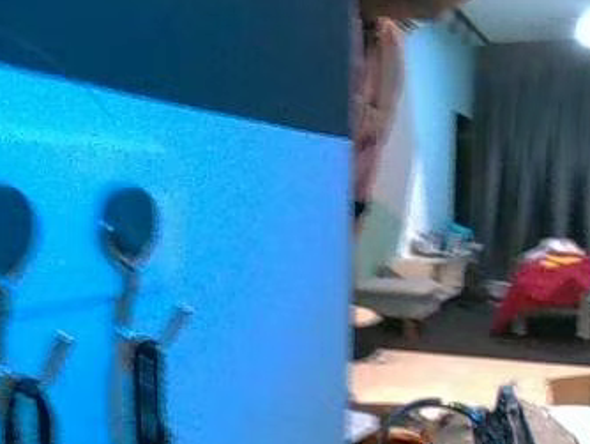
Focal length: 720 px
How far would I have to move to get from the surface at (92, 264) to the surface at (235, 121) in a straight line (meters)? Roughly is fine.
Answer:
0.08 meters
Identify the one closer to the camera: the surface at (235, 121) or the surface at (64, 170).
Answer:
the surface at (64, 170)
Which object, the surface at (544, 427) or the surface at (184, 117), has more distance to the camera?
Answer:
the surface at (184, 117)
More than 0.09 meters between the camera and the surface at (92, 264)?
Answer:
yes
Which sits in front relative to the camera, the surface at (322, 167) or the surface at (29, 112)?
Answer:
the surface at (29, 112)
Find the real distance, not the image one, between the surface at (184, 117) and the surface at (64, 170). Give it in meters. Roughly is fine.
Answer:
0.05 meters
